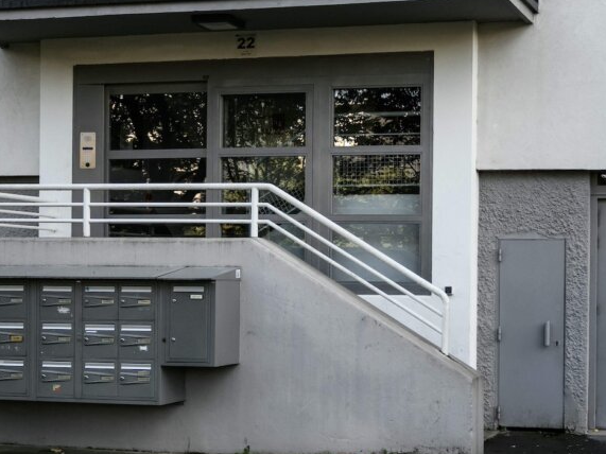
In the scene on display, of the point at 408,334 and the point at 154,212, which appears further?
the point at 154,212

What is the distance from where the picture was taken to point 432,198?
11.9 metres

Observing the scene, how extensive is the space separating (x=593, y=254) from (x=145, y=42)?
4.62 meters

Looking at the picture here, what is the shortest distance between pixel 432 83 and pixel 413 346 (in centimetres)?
273

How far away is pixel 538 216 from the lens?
39.1 ft

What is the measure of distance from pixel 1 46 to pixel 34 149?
1089mm

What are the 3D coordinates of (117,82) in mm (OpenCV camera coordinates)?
(-1794, -1400, 12887)

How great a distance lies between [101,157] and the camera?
42.3 feet

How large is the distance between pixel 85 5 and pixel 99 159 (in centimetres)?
178

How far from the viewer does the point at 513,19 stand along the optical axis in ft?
38.5

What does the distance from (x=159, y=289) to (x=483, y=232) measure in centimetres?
312

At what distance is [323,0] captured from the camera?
36.1ft

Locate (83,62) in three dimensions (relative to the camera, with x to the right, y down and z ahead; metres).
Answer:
(-2.13, -1.60, 12.94)

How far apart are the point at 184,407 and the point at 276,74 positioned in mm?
3294

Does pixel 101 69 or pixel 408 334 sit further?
pixel 101 69

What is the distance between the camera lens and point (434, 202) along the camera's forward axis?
11.9 meters

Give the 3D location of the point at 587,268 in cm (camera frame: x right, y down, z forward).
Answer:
(250, 37, 1175)

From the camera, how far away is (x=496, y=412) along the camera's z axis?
12.0 meters

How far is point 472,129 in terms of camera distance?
11.8m

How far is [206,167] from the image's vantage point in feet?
41.5
